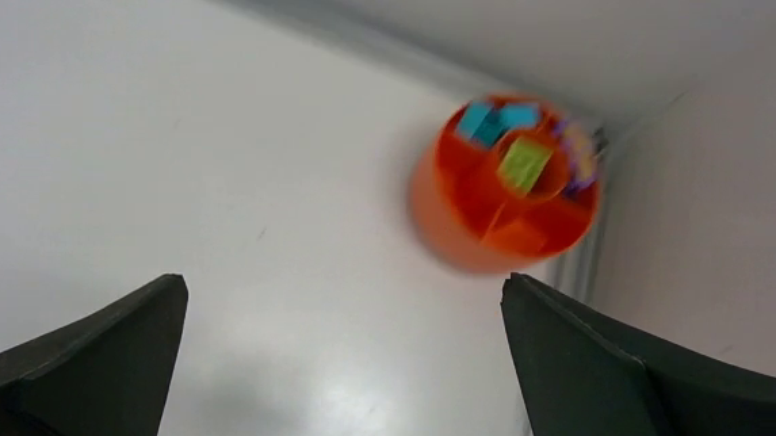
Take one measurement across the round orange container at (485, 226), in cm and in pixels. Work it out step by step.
True span ≈ 14.2 cm
Edges: (459, 109), (537, 261)
Apparent span = √((537 - 459)² + (261 - 109)²) = 171 px
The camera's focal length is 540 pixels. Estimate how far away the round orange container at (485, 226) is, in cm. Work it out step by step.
Distance from the camera = focal length × true span / apparent span = 540 × 14.2 / 171 = 44.8 cm
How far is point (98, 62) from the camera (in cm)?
50.5
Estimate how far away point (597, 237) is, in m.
0.575
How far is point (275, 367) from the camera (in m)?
0.452
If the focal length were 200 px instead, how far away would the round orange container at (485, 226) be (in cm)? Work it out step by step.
Distance from the camera = focal length × true span / apparent span = 200 × 14.2 / 171 = 16.6 cm
